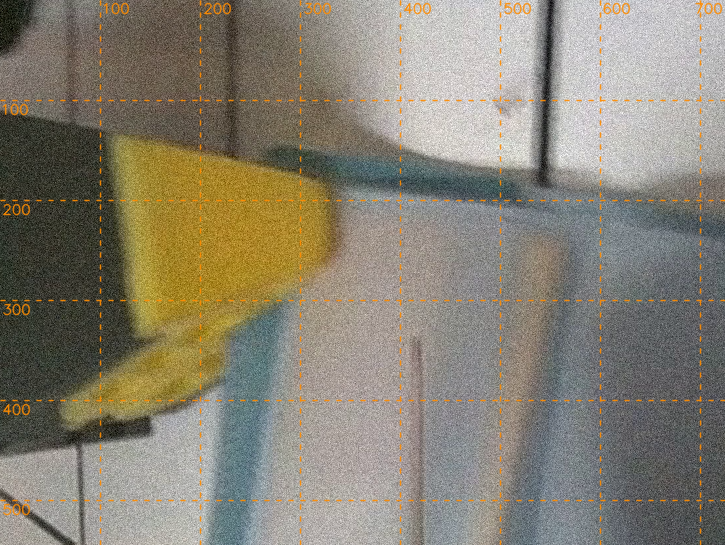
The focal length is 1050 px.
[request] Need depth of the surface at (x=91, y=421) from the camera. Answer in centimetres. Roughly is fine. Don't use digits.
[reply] twenty-two centimetres
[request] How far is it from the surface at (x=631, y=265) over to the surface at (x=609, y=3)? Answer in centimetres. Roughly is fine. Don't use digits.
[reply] four centimetres
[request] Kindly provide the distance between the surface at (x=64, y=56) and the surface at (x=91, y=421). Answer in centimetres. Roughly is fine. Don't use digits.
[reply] fifteen centimetres
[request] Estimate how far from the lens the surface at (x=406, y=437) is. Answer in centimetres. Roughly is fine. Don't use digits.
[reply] seventeen centimetres
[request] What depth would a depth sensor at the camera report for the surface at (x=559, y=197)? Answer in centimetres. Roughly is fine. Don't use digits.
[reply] sixteen centimetres
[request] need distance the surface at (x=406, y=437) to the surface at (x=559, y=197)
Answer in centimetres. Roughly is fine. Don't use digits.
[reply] five centimetres
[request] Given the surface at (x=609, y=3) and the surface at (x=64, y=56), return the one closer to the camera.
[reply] the surface at (x=609, y=3)
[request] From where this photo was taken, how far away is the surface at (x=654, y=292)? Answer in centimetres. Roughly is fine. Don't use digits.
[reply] fourteen centimetres
